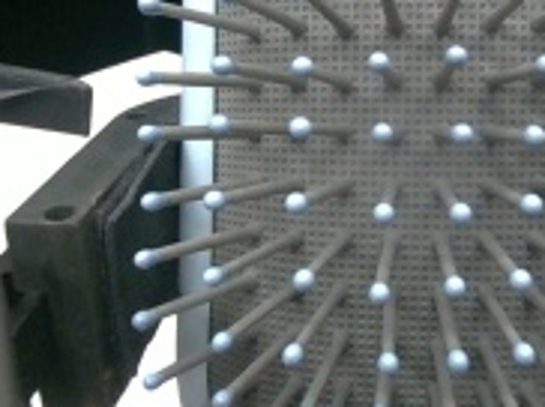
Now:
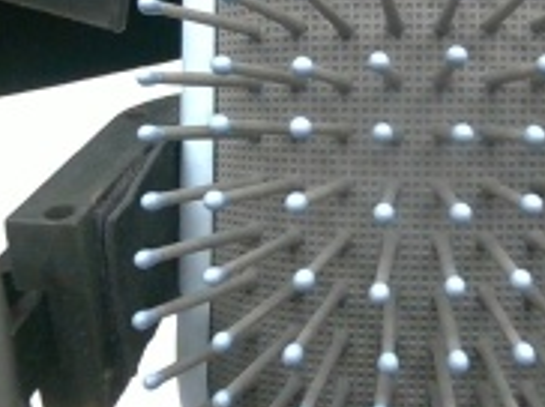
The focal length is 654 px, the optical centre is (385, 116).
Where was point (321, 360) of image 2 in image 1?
moved
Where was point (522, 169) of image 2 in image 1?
moved
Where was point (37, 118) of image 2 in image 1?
out of view
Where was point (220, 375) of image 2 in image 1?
on the gripper
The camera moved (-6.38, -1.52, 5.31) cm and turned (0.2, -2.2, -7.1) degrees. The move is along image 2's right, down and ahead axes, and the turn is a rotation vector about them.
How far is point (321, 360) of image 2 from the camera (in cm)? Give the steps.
Match in image 1: it moved, so can't triangulate
Depth ≈ 9.1 cm
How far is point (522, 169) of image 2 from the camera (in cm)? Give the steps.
Match in image 1: it moved, so can't triangulate
Depth ≈ 9.2 cm
